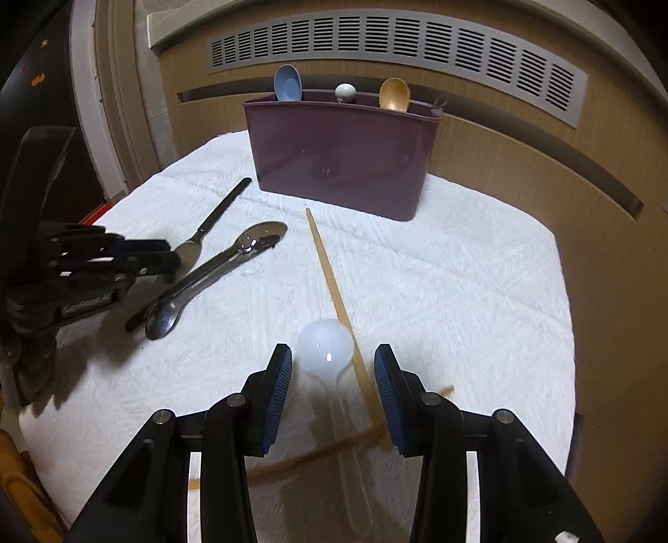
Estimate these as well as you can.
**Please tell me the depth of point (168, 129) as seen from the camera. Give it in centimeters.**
Somewhere near 47.2 centimeters.

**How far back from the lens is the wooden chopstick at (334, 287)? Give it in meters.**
Close to 0.183 meters.

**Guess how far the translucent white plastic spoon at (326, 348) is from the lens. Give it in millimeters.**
Looks like 152 millimeters.

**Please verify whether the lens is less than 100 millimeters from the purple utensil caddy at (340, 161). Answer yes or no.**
no

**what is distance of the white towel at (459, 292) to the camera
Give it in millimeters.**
Its depth is about 180 millimeters.

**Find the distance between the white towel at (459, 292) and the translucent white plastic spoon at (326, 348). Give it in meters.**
The distance is about 0.110 meters.

